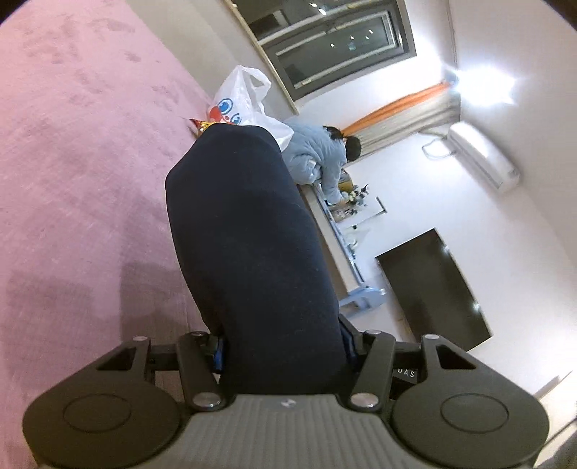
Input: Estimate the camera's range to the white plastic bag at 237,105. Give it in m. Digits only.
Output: 0.90
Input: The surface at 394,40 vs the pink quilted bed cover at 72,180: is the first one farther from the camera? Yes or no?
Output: Yes
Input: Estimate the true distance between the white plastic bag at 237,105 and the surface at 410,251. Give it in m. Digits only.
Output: 1.66
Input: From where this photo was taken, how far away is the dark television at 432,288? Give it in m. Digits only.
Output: 1.81
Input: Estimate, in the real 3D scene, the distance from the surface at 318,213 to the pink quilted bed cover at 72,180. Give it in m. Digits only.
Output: 1.68
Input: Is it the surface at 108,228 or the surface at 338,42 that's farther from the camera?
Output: surface at 338,42
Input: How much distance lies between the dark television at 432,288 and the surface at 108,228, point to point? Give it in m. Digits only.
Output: 2.03
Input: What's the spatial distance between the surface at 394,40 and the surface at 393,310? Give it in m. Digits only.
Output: 2.38
